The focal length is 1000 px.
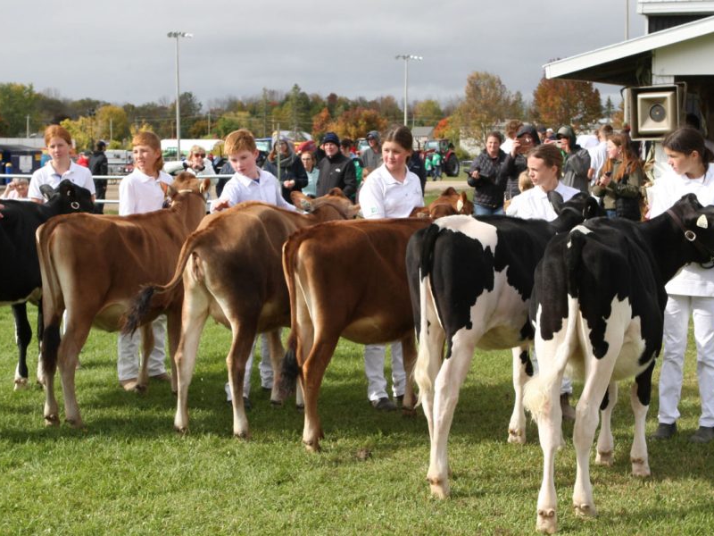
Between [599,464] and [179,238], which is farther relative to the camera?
[179,238]

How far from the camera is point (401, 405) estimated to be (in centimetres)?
811

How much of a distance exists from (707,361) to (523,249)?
166 cm

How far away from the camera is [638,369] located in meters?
5.69

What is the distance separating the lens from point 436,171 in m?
50.6

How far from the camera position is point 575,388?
8569mm

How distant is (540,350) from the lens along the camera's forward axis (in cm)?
547

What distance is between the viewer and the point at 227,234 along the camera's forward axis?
7.01 m

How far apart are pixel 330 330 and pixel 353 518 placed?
1.51 meters

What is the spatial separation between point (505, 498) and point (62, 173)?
5.20 metres

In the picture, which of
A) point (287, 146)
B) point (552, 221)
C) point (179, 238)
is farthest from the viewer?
point (287, 146)

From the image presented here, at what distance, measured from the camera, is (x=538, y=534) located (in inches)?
204

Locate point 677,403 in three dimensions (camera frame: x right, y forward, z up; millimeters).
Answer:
(2272, 7090, -957)

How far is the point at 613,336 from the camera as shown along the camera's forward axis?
532 centimetres

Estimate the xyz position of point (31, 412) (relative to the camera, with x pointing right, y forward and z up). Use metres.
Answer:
(-2.53, 7.73, -1.12)

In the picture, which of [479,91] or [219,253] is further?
[479,91]

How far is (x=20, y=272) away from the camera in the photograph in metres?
7.83

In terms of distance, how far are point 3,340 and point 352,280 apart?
5777mm

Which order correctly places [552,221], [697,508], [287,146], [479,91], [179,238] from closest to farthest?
[697,508] → [552,221] → [179,238] → [287,146] → [479,91]

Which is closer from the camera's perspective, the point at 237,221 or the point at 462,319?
the point at 462,319

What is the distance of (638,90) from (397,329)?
8.02 metres

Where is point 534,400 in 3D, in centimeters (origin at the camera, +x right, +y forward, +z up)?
(94, 531, -70)

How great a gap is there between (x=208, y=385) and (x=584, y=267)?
449 centimetres
